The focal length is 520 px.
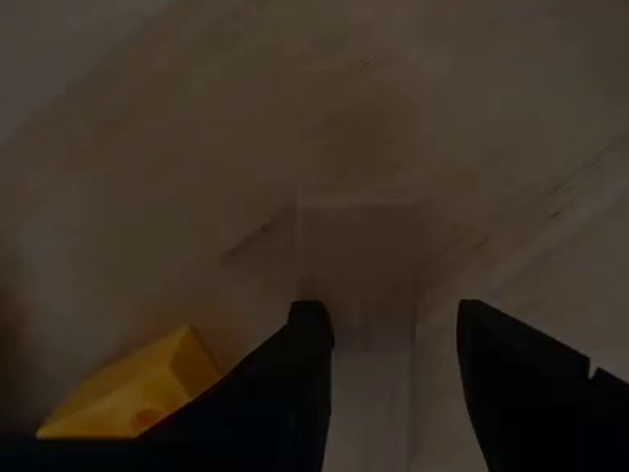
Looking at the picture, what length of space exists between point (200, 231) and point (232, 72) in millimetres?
34

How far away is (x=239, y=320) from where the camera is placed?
121 millimetres

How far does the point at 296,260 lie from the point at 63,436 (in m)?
0.057

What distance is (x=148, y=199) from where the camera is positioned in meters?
0.114

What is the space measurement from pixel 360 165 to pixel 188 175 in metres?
0.037

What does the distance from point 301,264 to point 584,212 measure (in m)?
0.065

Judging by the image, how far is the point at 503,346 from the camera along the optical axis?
7.8 centimetres

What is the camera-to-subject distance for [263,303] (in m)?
0.120

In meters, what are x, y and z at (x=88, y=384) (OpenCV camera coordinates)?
(-0.050, 0.033, 0.119)

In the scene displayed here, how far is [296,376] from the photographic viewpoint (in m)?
0.070

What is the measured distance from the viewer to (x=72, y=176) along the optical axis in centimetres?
11.2

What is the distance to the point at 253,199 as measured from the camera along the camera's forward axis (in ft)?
0.373

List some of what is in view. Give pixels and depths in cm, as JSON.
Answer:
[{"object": "yellow brick", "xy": [132, 397], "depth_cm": 10.7}, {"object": "tan wooden block", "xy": [359, 253], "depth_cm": 10.5}]

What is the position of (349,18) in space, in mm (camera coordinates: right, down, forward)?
(7, -44, 103)

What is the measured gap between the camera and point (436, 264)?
11.7 centimetres

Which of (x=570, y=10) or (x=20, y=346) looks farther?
(x=20, y=346)
